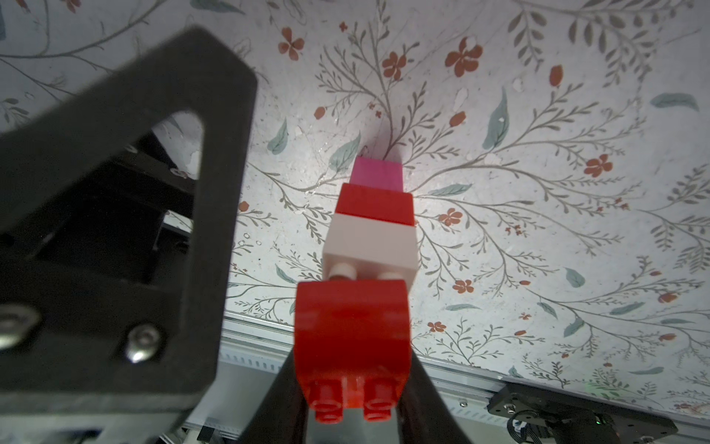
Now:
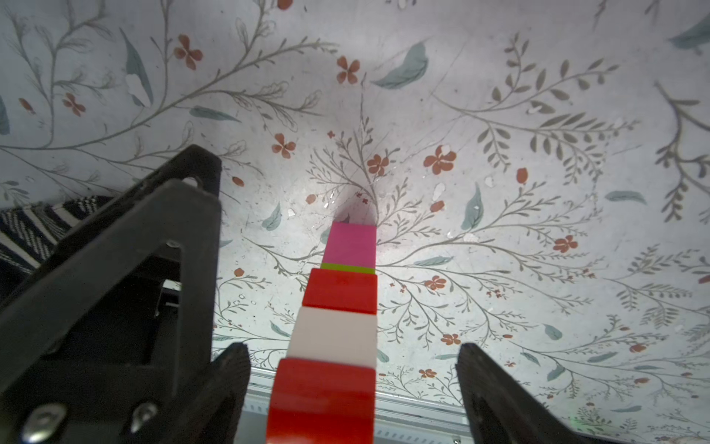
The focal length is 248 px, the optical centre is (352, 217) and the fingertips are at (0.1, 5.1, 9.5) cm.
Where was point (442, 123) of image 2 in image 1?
[469, 7]
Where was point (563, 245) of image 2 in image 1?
[596, 167]
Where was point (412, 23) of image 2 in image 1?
out of view
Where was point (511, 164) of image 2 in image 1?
[544, 61]
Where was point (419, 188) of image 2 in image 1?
[438, 96]
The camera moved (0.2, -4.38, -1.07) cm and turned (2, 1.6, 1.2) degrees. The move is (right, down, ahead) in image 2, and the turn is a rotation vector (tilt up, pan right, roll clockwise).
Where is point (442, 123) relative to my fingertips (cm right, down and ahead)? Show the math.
Match in image 1: (469, 7)
Lens distortion: small
Corrected for the turn = (469, 7) rotated by (-2, -1.6, -1.2) degrees = (453, 22)
Parallax in y = 22 − 123 = -101 px
Pixels from centre = 22 − 217 = -195 px
Depth = (focal length × move down − pixels from centre × move ahead) ÷ parallax = (248 × (-4.38) − (-195) × (-1.07)) ÷ (-101) = (-1086.24 − 208.65) ÷ (-101) = -1294.89 ÷ (-101) = 12.8 cm
Right of the camera ≈ 4.7 cm
Down from the camera ≈ -4.5 cm
From the fingertips = (right, down, depth) − fingertips = (4.7, -4.5, 12.8) − (0.1, 5.1, 9.5) = (4.6, -9.6, 3.3) cm
Between the fingers? no
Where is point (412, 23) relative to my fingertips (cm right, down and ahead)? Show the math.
Match in image 1: out of view, so can't triangulate
Depth ≈ 11.4 cm
Right of the camera ≈ 2.8 cm
Down from the camera ≈ -8.3 cm
From the fingertips = (right, down, depth) − fingertips = (2.8, -8.3, 11.4) − (0.1, 5.1, 9.5) = (2.7, -13.4, 1.9) cm
Between the fingers? no
